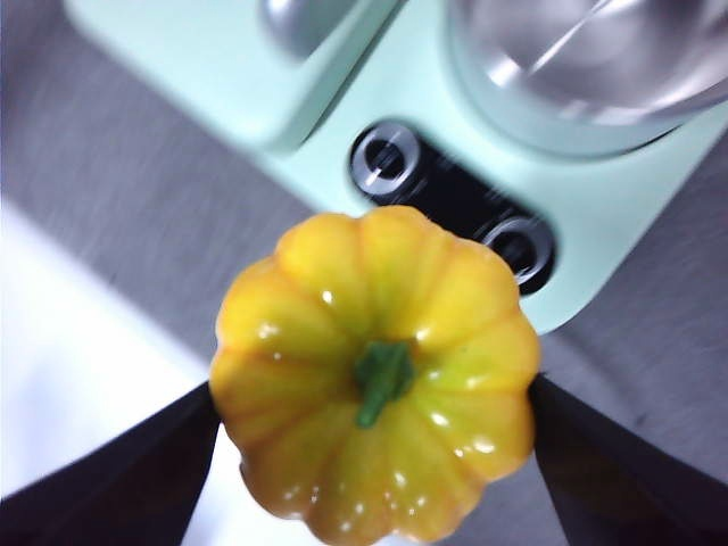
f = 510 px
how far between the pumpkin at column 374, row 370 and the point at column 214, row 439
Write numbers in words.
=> four centimetres
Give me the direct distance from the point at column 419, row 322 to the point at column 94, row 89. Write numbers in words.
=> thirty-nine centimetres
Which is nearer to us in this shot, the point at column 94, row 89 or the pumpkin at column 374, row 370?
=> the pumpkin at column 374, row 370
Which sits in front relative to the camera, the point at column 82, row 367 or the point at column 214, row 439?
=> the point at column 214, row 439
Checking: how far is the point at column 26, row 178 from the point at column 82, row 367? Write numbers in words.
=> fifteen centimetres
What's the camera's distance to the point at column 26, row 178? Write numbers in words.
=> forty centimetres
